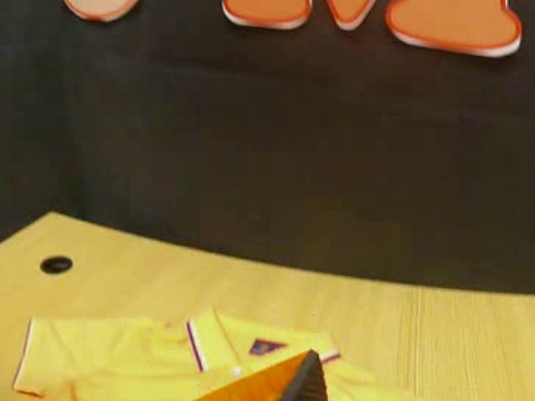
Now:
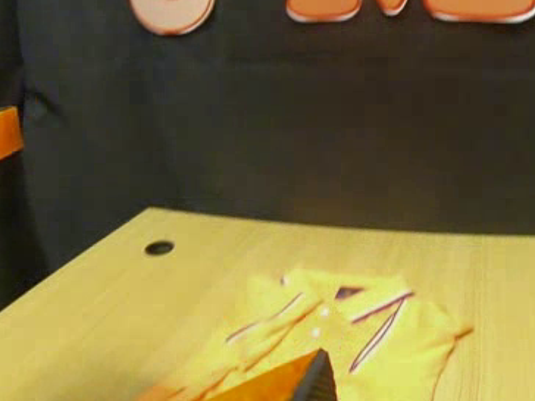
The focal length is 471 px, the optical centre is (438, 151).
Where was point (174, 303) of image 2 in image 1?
[72, 330]
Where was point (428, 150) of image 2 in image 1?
[366, 190]
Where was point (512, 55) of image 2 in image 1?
[480, 92]
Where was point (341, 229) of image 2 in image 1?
[259, 266]
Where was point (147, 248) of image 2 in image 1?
[43, 264]
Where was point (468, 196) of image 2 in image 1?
[405, 244]
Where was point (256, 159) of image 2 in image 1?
[170, 176]
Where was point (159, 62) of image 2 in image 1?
[77, 50]
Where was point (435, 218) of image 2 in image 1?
[366, 264]
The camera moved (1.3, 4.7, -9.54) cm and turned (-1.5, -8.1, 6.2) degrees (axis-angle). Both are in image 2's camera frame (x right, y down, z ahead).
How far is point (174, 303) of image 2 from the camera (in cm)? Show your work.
In image 1: (72, 330)
Lens distortion: too large to triangulate
Depth ≈ 51.1 cm
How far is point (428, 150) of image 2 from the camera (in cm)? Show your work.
In image 1: (366, 190)
Lens distortion: too large to triangulate
Depth ≈ 69.1 cm
